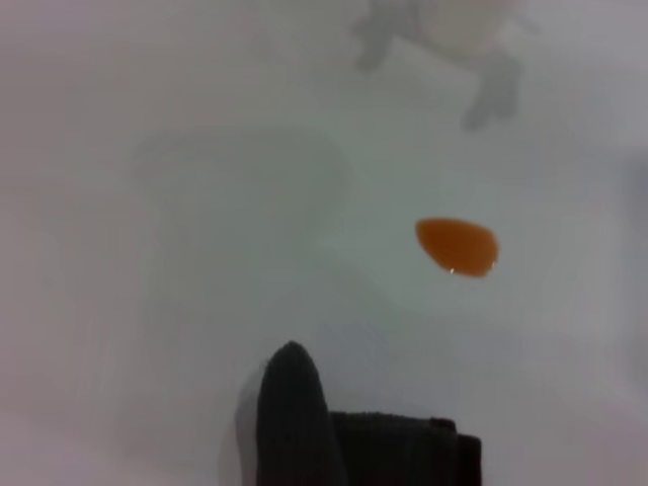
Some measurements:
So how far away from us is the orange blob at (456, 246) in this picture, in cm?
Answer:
About 30.0 cm.
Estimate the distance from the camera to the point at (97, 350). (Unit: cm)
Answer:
Estimated at 23.7 cm.
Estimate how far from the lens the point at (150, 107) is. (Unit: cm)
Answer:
It's roughly 30.9 cm from the lens.
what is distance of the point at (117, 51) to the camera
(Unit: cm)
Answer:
It's about 32.6 cm away.
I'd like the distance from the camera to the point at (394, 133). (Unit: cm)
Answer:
The camera is 33.4 cm from the point at (394, 133).
